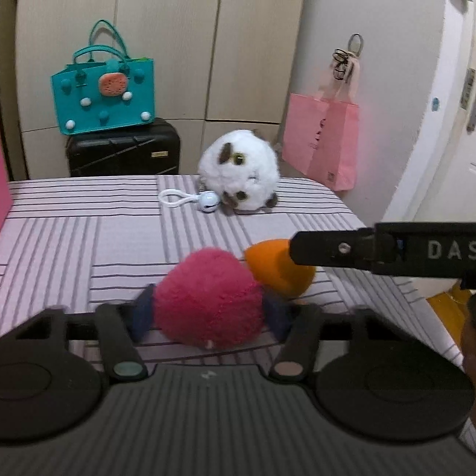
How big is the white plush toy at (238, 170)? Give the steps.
Real span ≈ 7.3 cm
Edge pixels: (198, 170), (278, 170)
Span in pixels = 278 - 198 = 80 px
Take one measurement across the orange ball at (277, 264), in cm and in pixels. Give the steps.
Real span ≈ 4.6 cm
Edge pixels: (256, 243), (303, 292)
Span in pixels = √((303 - 256)² + (292 - 243)²) = 68 px
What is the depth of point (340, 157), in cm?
68.8
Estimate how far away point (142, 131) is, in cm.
77.3
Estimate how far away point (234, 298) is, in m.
0.138
